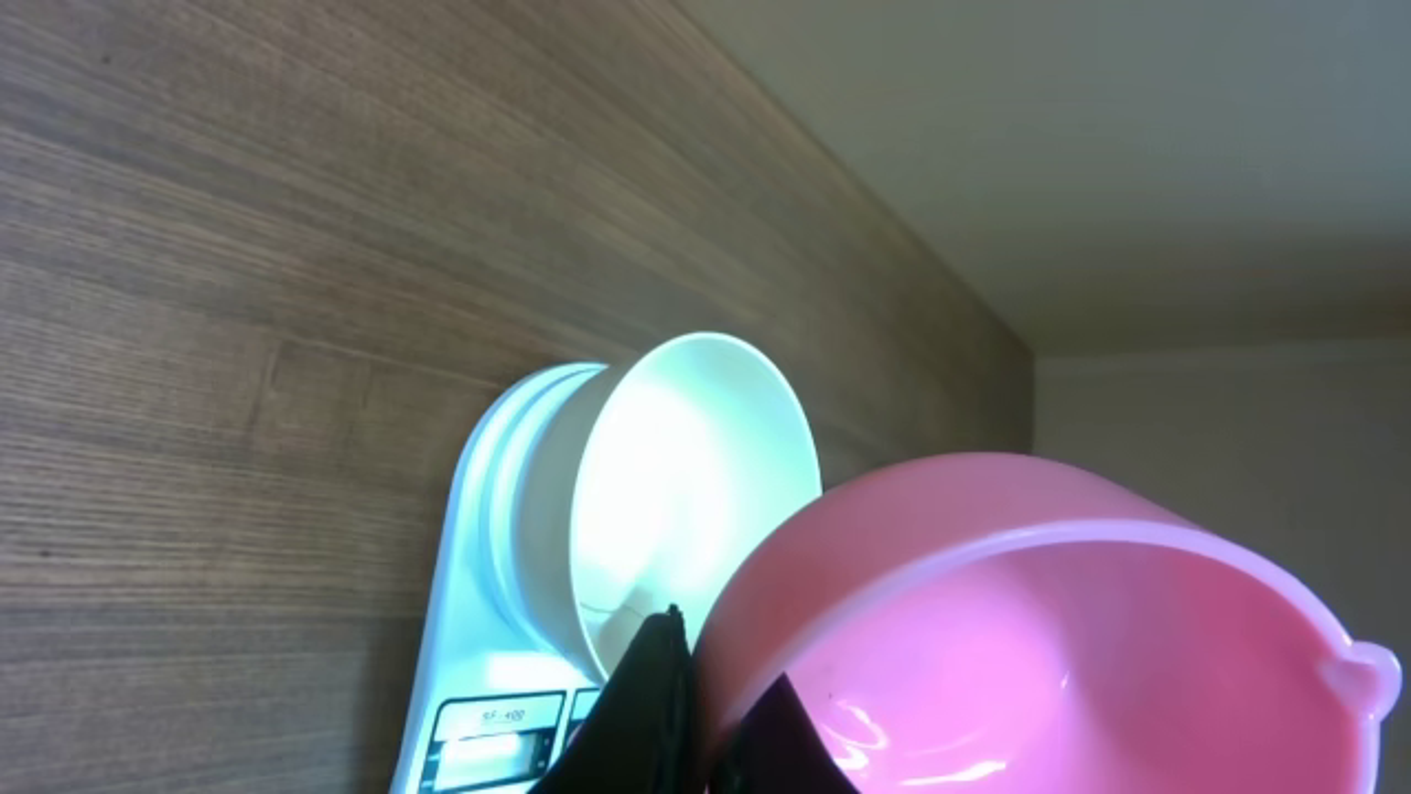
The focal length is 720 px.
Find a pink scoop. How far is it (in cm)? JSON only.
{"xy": [1026, 638], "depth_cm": 10.4}
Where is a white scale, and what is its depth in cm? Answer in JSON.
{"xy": [501, 698], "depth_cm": 31.5}
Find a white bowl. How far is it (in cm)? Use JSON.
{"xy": [673, 459], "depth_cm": 37.5}
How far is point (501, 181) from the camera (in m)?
0.352
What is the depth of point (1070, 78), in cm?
48.0
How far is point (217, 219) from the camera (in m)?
0.259
